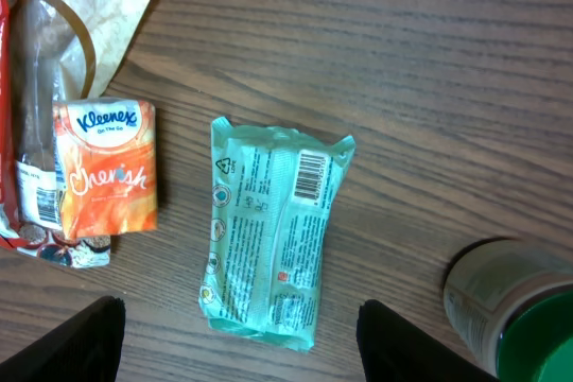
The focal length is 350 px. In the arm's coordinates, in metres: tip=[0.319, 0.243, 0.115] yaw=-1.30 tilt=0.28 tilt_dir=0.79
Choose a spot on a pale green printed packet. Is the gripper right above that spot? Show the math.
Pale green printed packet: at (280, 171)
Where the gripper would land: (269, 221)
Offset right in the picture ≈ 0.006 m
Offset up in the picture ≈ 0.028 m
Picture right, in the arm's axes = (cos(yaw), sin(yaw)) = (cos(-1.30), sin(-1.30)) = (0.267, -0.964)
Picture up, in the arm's axes = (-sin(yaw), cos(yaw)) = (0.964, 0.267)
Move = offset right · picture right + offset up · picture up = 0.006 · (0.267, -0.964) + 0.028 · (0.964, 0.267) = (0.029, 0.002) m
Target = tip + move = (0.319, 0.243) + (0.029, 0.002) = (0.348, 0.245) m
Distance to move = √(0.029² + 0.002²) = 0.029 m
Lined up (within 0.02 m)? 0.029 ≥ 0.02, so no
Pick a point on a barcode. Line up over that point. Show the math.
Barcode: at (47, 205)
Where the gripper would land: (269, 221)
Offset right in the picture ≈ -0.133 m
Offset up in the picture ≈ 0.005 m
Picture right, in the arm's axes = (cos(yaw), sin(yaw)) = (cos(-1.30), sin(-1.30)) = (0.267, -0.964)
Picture up, in the arm's axes = (-sin(yaw), cos(yaw)) = (0.964, 0.267)
Move = offset right · picture right + offset up · picture up = -0.133 · (0.267, -0.964) + 0.005 · (0.964, 0.267) = (-0.031, 0.130) m
Target = tip + move = (0.319, 0.243) + (-0.031, 0.130) = (0.288, 0.373) m
Distance to move = √((-0.031)² + 0.130²) = 0.134 m
Already lined up (within 0.02 m)? 0.134 ≥ 0.02, so no
